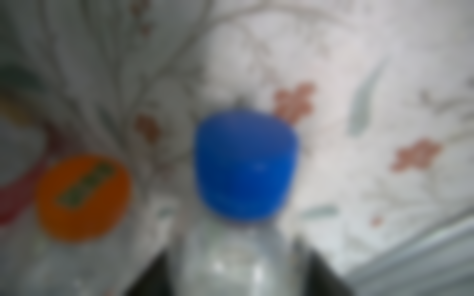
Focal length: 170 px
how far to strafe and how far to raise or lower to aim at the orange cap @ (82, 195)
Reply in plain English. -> Move the gripper 59 millimetres to the left and 44 millimetres up.
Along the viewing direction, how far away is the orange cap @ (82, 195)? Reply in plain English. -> It's roughly 64 millimetres from the lens.
